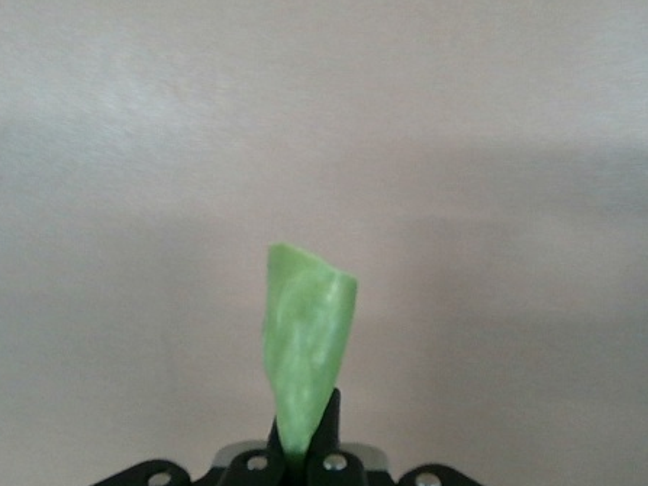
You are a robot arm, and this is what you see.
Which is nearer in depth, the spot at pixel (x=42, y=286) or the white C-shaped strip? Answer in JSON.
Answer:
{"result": null}
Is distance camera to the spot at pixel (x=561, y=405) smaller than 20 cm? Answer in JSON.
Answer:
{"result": false}
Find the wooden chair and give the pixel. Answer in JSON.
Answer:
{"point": null}
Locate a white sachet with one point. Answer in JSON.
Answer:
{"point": null}
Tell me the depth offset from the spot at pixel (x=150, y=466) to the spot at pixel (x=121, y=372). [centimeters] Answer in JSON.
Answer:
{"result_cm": 14.2}
